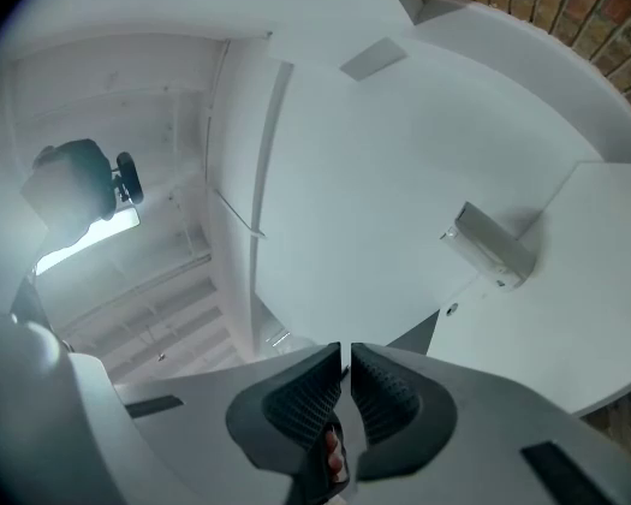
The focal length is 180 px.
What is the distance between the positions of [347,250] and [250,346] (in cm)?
369.7

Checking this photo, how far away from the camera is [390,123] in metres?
0.548

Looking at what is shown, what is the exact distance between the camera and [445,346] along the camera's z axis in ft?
1.371

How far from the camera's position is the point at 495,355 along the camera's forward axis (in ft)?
0.718

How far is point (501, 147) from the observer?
0.327 metres

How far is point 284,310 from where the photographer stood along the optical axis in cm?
172.5

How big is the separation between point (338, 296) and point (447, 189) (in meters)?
0.827

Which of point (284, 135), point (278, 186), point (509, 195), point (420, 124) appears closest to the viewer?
point (509, 195)

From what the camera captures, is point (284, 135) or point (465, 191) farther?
point (284, 135)

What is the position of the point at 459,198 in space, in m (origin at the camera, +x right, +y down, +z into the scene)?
(0.475, -0.184, 0.479)

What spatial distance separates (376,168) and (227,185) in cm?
132.6

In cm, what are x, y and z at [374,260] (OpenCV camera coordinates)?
(27.3, 3.7, 81.5)

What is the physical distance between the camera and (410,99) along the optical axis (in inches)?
18.21

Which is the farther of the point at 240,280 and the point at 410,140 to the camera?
the point at 240,280

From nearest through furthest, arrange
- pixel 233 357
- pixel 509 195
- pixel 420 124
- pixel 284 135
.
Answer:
pixel 509 195 → pixel 420 124 → pixel 284 135 → pixel 233 357

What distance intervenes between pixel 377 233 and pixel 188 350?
543.4cm

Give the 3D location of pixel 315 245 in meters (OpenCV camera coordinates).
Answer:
(-0.001, -0.038, 1.066)

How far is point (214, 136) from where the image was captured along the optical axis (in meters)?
1.373

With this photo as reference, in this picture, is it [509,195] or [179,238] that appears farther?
[179,238]

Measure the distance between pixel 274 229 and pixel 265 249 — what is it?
28.8 centimetres

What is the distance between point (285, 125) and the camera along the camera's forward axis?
0.896m

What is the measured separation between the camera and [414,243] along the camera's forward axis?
25.70 inches

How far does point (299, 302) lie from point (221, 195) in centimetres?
123.5
